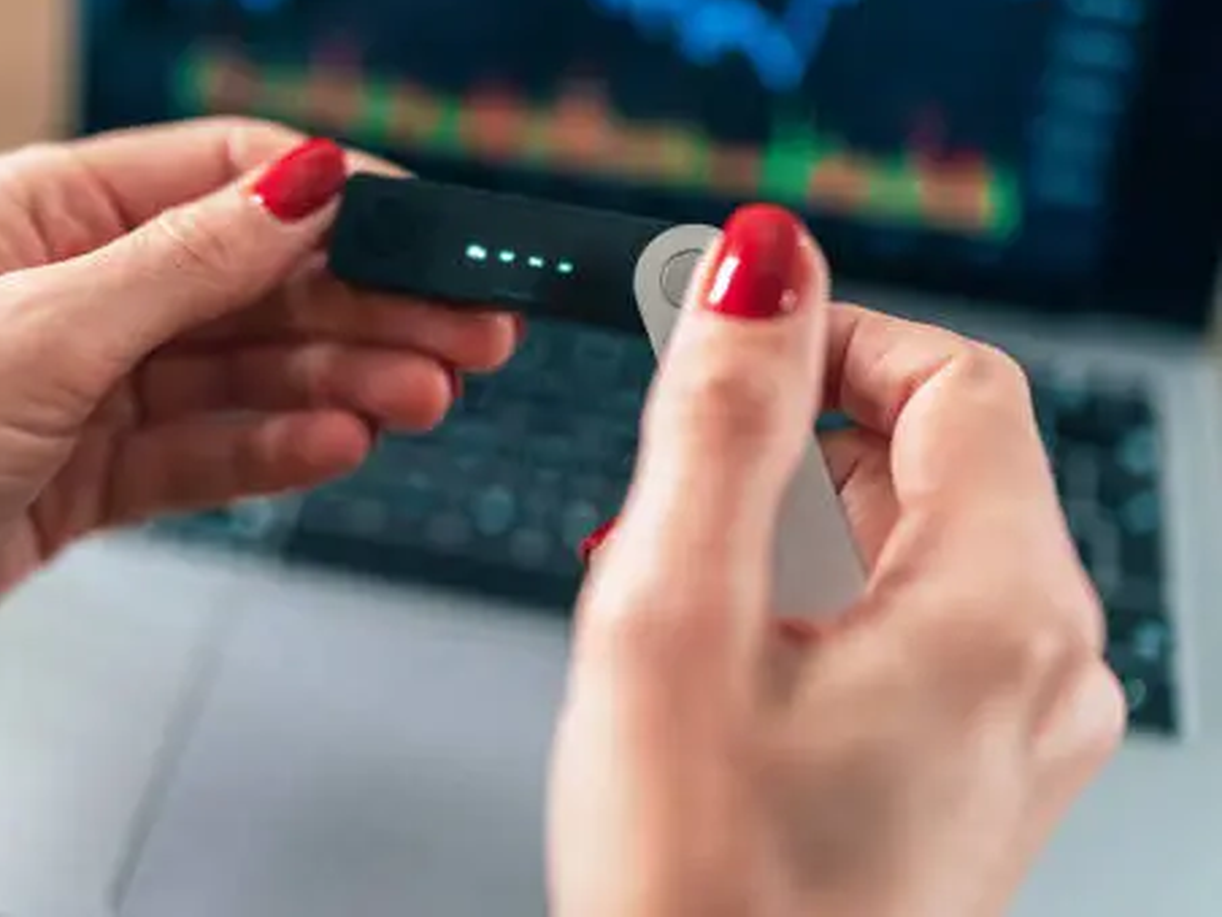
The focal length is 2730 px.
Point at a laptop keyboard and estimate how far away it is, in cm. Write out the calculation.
Pixel: (582, 472)
Edge pixels: (193, 520), (1158, 520)
Size in the image = 1158 − 193 = 965 px
Real size ≈ 26.0 cm
Depth = focal length × real size ÷ size in the image = 2730 × 26.0 ÷ 965 = 73.6 cm
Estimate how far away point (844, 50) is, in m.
0.782
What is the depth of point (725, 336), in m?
0.503
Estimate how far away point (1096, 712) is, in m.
0.510
